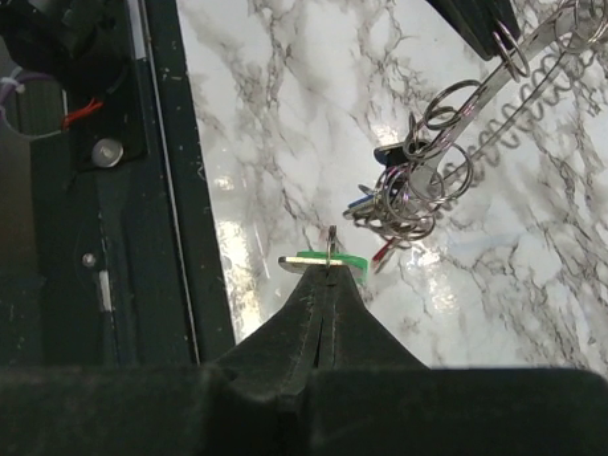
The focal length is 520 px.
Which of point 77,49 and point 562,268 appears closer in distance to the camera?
point 562,268

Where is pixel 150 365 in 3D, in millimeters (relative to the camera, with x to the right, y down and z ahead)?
(-126, 113, 447)

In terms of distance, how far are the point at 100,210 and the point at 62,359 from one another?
133 millimetres

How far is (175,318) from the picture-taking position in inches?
17.89

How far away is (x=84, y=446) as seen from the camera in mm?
33

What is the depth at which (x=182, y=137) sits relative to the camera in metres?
0.506

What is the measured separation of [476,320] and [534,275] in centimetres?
6.1

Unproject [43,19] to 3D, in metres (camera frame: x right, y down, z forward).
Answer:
(-0.194, -0.156, 0.397)

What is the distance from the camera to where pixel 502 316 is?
40.7 cm

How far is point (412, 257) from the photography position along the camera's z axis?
1.415ft

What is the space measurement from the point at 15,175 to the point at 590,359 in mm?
536

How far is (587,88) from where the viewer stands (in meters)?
0.445

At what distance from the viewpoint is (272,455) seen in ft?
0.176

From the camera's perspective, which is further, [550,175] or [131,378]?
[550,175]

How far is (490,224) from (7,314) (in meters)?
0.426

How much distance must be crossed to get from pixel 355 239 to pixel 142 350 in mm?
201

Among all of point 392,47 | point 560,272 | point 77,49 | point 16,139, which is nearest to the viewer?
point 560,272

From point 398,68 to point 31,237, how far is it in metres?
0.374

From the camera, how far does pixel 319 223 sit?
0.454 metres

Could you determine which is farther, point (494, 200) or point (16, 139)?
point (16, 139)

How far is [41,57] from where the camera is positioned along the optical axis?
0.432 metres

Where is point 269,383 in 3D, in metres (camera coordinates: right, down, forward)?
(-0.004, 0.021, 0.071)

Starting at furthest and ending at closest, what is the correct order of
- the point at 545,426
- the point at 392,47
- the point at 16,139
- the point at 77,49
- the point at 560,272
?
the point at 16,139 > the point at 392,47 > the point at 77,49 > the point at 560,272 > the point at 545,426
